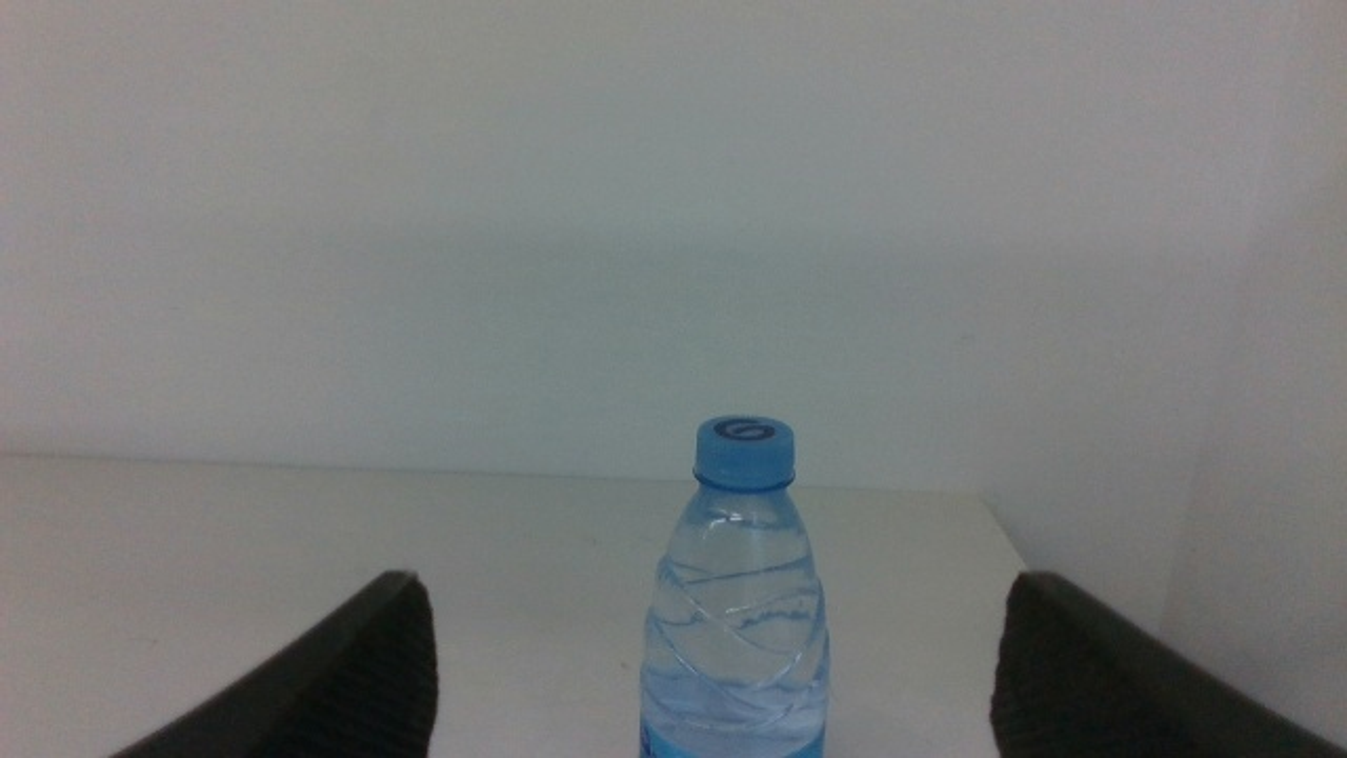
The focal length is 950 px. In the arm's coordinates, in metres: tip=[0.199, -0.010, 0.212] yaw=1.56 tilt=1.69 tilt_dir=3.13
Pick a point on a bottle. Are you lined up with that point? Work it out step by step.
Bottle: pixel (737, 624)
Where the gripper would land if it went straight down: below the picture
Offset right in the picture ≈ 0.013 m
Offset up in the picture ≈ 0.165 m
Picture right, in the arm's axes = (cos(yaw), sin(yaw)) = (cos(1.56), sin(1.56)) = (0.011, 1.000)
Picture up, in the arm's axes = (-sin(yaw), cos(yaw)) = (-1.000, 0.011)
Move = offset right * picture right + offset up * picture up = 0.013 * (0.011, 1.000) + 0.165 * (-1.000, 0.011) = (-0.165, 0.015) m
Goal = tip + move = (0.199, -0.010) + (-0.165, 0.015) = (0.034, 0.005) m
Length of the move = sqrt((-0.165)^2 + 0.015^2) = 0.166 m
Lined up (within 0.02 m)? 0.166 >= 0.02, so no
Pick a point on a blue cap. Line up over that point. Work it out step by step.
Blue cap: pixel (746, 443)
Where the gripper would land if it went straight down: below the picture
Offset right in the picture ≈ 0.016 m
Offset up in the picture ≈ 0.178 m
Picture right, in the arm's axes = (cos(yaw), sin(yaw)) = (cos(1.56), sin(1.56)) = (0.011, 1.000)
Picture up, in the arm's axes = (-sin(yaw), cos(yaw)) = (-1.000, 0.011)
Move = offset right * picture right + offset up * picture up = 0.016 * (0.011, 1.000) + 0.178 * (-1.000, 0.011) = (-0.178, 0.018) m
Goal = tip + move = (0.199, -0.010) + (-0.178, 0.018) = (0.021, 0.008) m
Length of the move = sqrt((-0.178)^2 + 0.018^2) = 0.179 m
Lined up before moving (within 0.02 m)? 0.179 >= 0.02, so no
